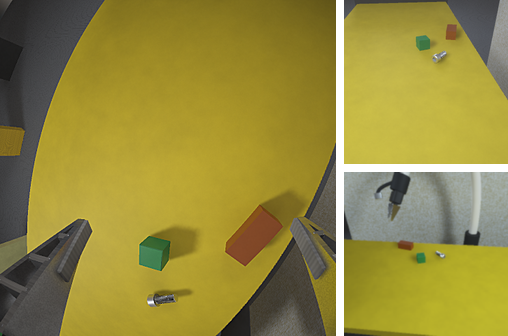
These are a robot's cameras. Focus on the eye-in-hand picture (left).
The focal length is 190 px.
Please tell me the depth of the bolt seen at (161, 299) as seen from the camera. Answer: 276 millimeters.
Given the block seen at (253, 236) and the point at (6, 137), return the one closer to the camera. Answer: The block seen at (253, 236).
camera to the point at (48, 35) distance pls Answer: 1257 millimeters.
Ranking the point at (295, 157) and the point at (191, 80) by distance from the camera, which comes out farther? Answer: The point at (191, 80).
